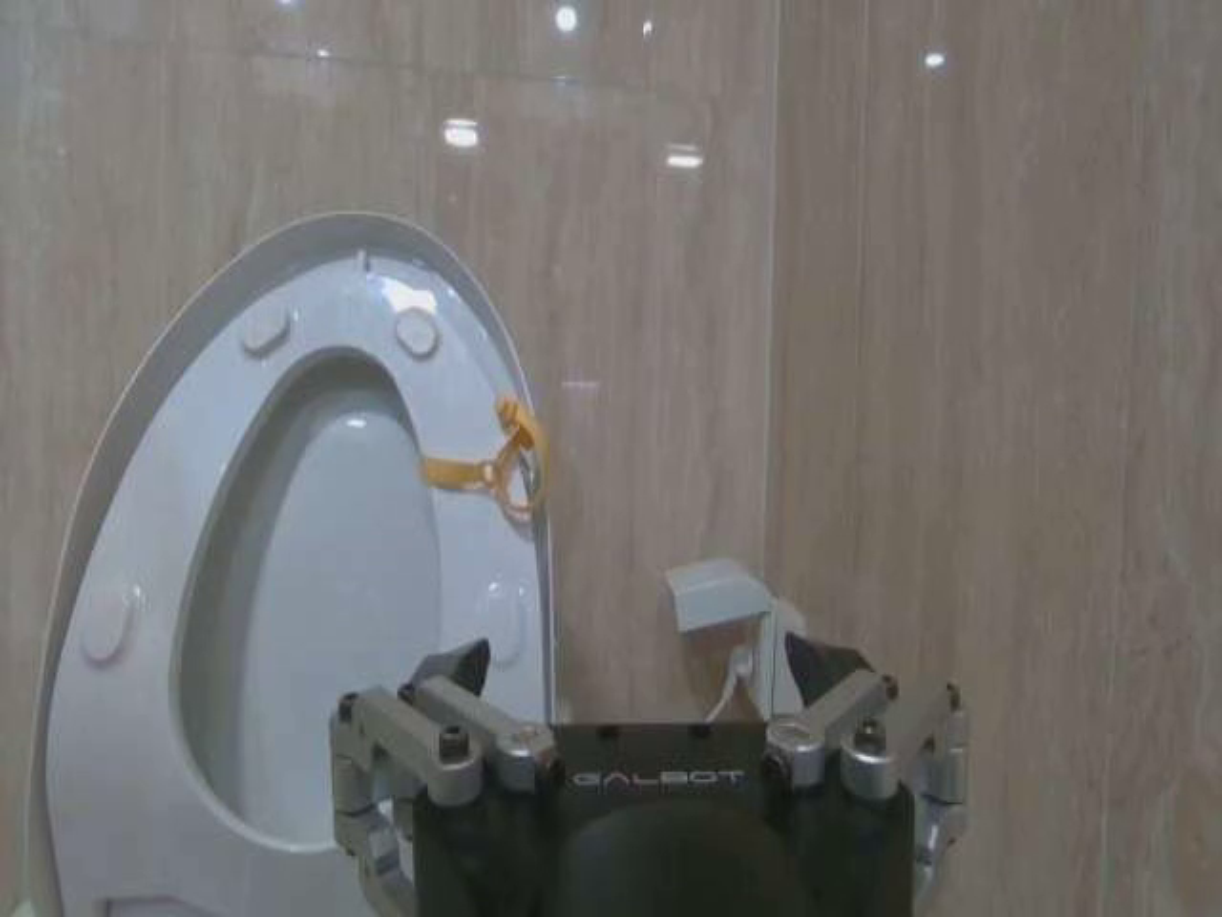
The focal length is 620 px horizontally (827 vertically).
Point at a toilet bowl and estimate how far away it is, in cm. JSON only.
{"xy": [264, 562], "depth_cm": 51.6}
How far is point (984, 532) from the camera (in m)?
0.43
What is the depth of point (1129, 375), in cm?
32.9
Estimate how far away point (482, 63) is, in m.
0.81
